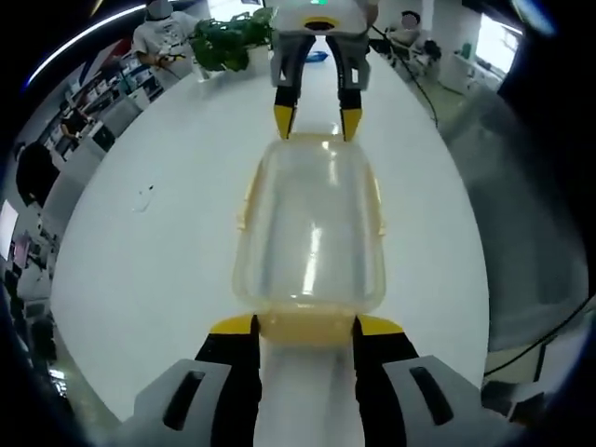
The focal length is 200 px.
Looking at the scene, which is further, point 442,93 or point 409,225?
point 442,93

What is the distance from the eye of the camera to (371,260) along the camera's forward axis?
7.83 inches

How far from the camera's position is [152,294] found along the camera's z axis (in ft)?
0.672

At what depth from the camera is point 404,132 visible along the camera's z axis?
0.324 meters

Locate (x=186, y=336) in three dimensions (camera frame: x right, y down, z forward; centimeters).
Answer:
(-14.3, 13.7, 17.9)

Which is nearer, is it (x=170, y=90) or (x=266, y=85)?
(x=266, y=85)

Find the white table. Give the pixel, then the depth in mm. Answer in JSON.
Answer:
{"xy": [158, 250], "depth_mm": 238}

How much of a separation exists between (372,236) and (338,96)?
157 millimetres

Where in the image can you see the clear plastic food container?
(312, 228)

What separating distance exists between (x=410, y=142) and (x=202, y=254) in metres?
0.389

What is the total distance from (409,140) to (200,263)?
40.1 cm

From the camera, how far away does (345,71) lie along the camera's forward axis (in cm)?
14.9

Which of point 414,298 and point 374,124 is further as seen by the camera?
point 374,124

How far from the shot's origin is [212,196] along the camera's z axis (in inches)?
10.86

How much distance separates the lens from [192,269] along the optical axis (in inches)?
8.71

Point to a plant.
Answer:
(228, 42)

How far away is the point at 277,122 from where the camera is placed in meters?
0.195

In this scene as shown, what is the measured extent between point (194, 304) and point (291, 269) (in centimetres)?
13.2

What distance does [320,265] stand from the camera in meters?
0.194

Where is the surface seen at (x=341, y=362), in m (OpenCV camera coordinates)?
(0.038, 0.141, 0.161)
